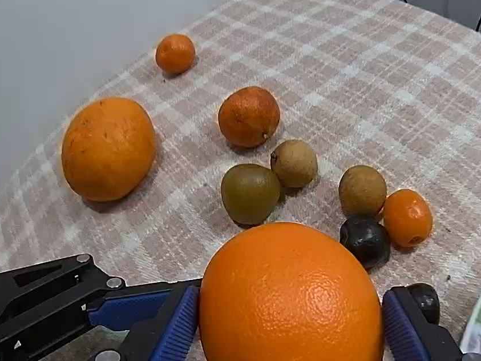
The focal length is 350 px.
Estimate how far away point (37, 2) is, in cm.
23.1
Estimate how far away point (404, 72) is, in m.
0.24
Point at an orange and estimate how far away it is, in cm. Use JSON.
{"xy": [289, 308], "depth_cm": 9.7}
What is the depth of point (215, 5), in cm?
37.0
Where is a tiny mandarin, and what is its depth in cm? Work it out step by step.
Position in the image: (406, 212)
Endpoints: (394, 192), (420, 242)
Size in pixels = sqrt((420 - 394)**2 + (242 - 192)**2) = 56 px
Physical size ~ 2.8 cm
Distance from the camera = focal length * physical size / size in pixels = 350 * 2.8 / 56 = 17.5 cm
